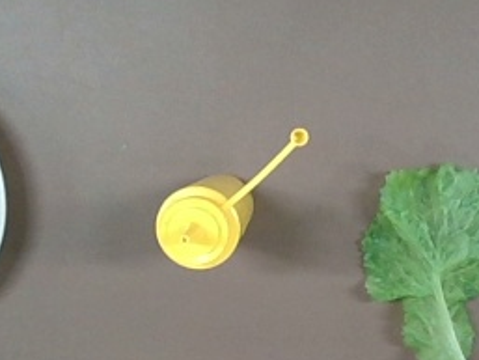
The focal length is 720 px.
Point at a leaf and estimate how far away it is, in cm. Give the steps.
Location: (438, 239)
Opposite edges: (411, 348), (460, 168)
Apparent size = √((460 − 411)² + (348 − 168)²) = 187 px
Physical size ≈ 13.9 cm
Depth = focal length × physical size ÷ apparent size = 720 × 13.9 ÷ 187 = 53.5 cm
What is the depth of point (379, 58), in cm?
52.6
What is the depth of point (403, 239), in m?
0.539
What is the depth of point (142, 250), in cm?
55.4
